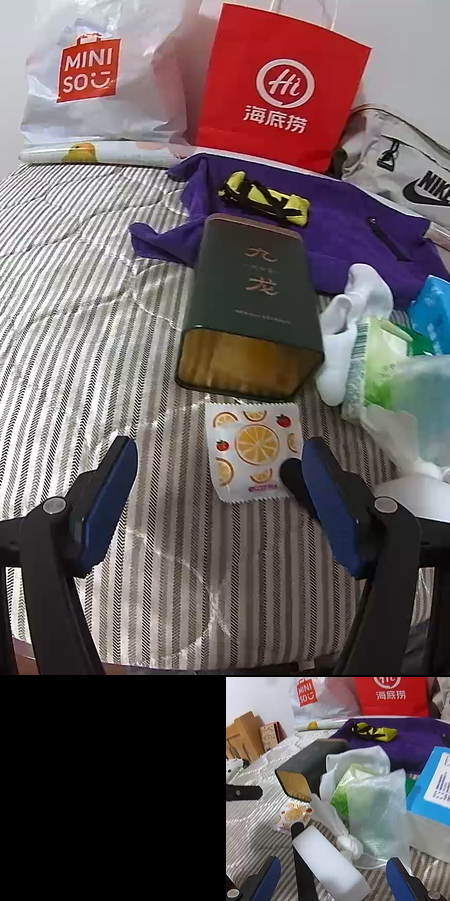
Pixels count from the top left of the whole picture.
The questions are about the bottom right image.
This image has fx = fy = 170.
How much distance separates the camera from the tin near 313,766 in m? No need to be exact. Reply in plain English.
Depth: 0.25 m.
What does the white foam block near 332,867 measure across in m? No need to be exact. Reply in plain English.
Close to 0.03 m.
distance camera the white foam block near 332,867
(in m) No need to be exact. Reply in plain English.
Maybe 0.14 m.
